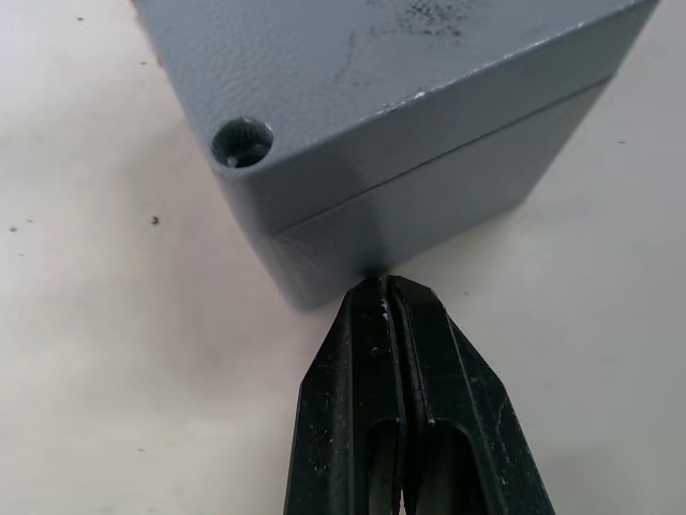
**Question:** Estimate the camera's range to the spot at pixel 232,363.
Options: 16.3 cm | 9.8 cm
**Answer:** 9.8 cm

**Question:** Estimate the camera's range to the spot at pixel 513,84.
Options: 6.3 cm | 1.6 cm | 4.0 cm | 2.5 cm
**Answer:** 6.3 cm

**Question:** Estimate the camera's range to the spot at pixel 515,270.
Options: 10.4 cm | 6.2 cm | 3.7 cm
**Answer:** 10.4 cm

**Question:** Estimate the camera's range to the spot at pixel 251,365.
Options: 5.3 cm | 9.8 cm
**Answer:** 9.8 cm

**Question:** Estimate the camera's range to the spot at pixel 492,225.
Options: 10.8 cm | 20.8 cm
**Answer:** 10.8 cm

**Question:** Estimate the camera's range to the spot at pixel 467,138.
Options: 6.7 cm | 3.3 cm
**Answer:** 6.7 cm

